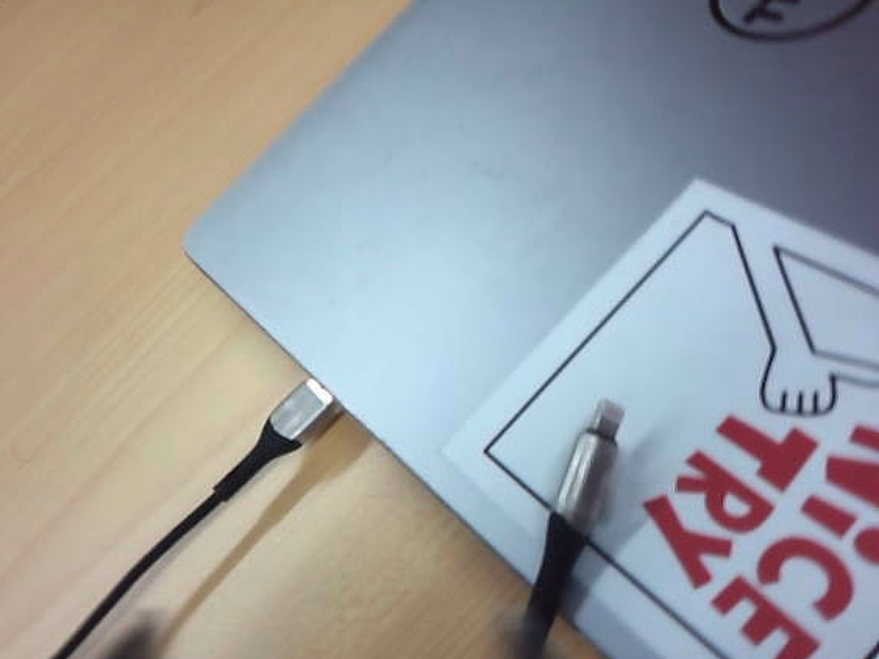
Suppose a fan blew on the Dell logo at [751, 10] from the side that faces the centre of the picture. Which way would it get pushed, right or left?
Answer:
Right
Listing them left to right as the camera sees them, which should I name first, the Dell logo at [751, 10] or the silver laptop at [408, 241]?
Answer:
The silver laptop
If you scatter-plot the objects' pixel coordinates on matplotlib's default y-up axes without inverting them, which of the silver laptop at [408, 241] or the Dell logo at [751, 10] is plotted lower?
Answer:
The Dell logo
